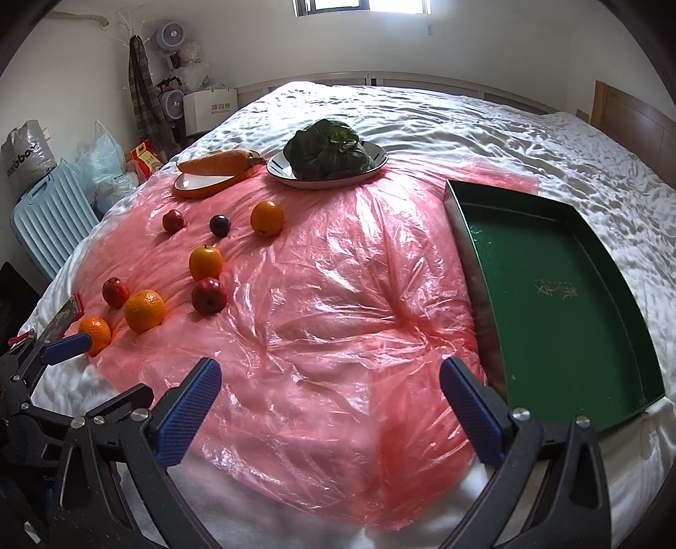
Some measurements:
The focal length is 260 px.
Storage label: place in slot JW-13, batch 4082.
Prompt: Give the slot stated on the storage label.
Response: The slot on the storage label is JW-13.

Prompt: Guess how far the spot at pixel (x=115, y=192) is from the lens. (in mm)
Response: 1033 mm

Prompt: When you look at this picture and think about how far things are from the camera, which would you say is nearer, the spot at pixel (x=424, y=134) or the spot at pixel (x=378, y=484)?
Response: the spot at pixel (x=378, y=484)

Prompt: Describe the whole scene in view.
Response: A bed with rumpled white sheets is partly covered by a translucent red plastic sheet, with scattered fruit and plates holding a carrot-like item and a dark leafy vegetable on it. An empty green tray sits on the right, and dark gripper arms with blue pads reach in from the bottom. Bags, fans and a white box stand in the background near the wall.

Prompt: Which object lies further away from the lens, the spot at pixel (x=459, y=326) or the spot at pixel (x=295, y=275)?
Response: the spot at pixel (x=295, y=275)

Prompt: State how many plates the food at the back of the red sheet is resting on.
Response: Two plates

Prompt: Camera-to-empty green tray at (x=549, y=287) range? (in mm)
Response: 194 mm

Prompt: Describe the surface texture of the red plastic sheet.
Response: It is thin, shiny and covered in wrinkles and creases.

